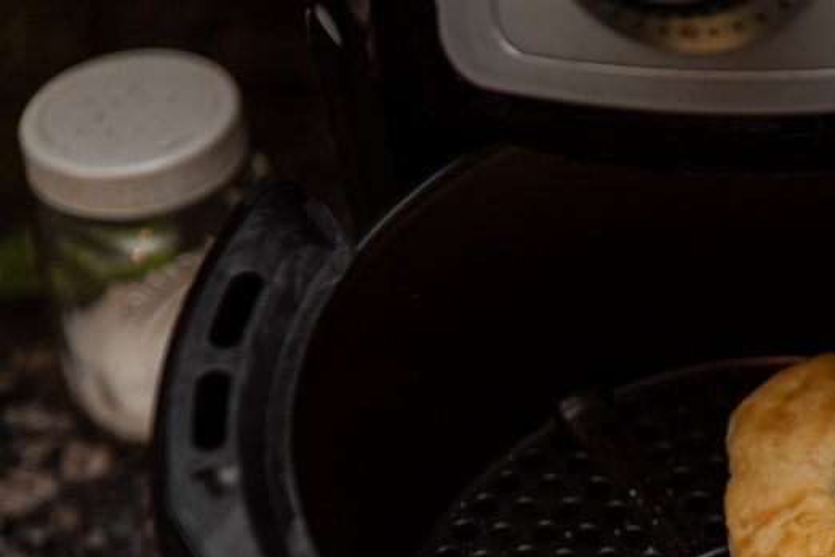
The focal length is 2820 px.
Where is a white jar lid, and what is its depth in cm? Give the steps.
Position in the image: (133, 135)
Opposite edges: (23, 156), (240, 114)
Span in pixels = sqrt((240 - 23)^2 + (156 - 114)^2) = 221 px
Physical span ≈ 6.0 cm
Distance = focal length * physical span / span in pixels = 2820 * 6.0 / 221 = 76.6 cm
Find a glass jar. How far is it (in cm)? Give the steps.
Position in the image: (128, 213)
Opposite edges: (103, 428), (151, 50)
Span in pixels = sqrt((151 - 103)^2 + (428 - 50)^2) = 381 px
Physical span ≈ 10.5 cm
Distance = focal length * physical span / span in pixels = 2820 * 10.5 / 381 = 77.7 cm
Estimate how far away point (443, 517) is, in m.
0.739
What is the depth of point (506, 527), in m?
0.736
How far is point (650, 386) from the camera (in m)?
0.768
